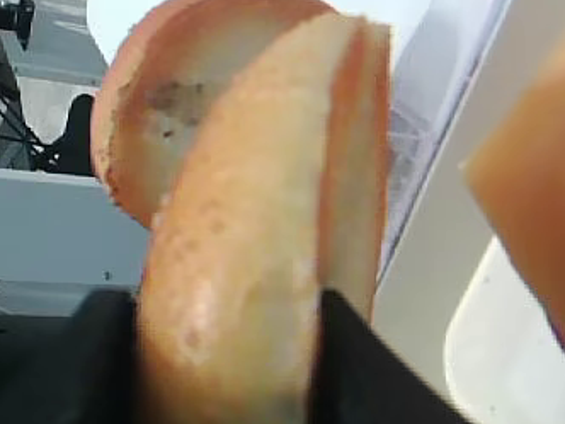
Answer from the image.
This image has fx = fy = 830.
[INFO] measured depth of pixel x=136, y=31: 249mm
[INFO] camera range to pixel x=405, y=82: 288mm
[INFO] pixel x=97, y=230 vs pixel x=119, y=167 nearer: pixel x=119, y=167
[INFO] pixel x=11, y=418-pixel x=222, y=118 closer to camera: pixel x=11, y=418
